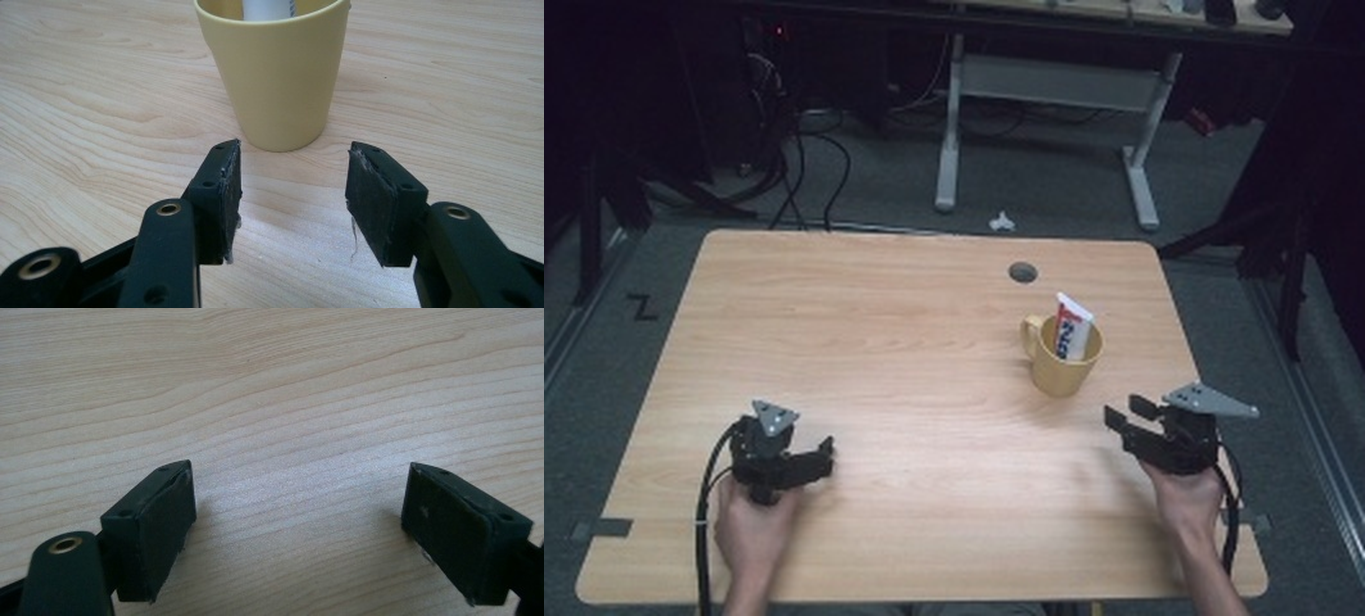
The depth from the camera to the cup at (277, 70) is 6 inches.
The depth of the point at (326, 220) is 7 inches.
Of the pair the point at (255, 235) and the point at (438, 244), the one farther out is the point at (255, 235).
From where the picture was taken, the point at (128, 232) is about 7 inches away.
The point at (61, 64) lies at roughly 13 inches from the camera.
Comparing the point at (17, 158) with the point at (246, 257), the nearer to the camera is the point at (246, 257).
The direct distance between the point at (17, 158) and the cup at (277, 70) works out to 9 inches.
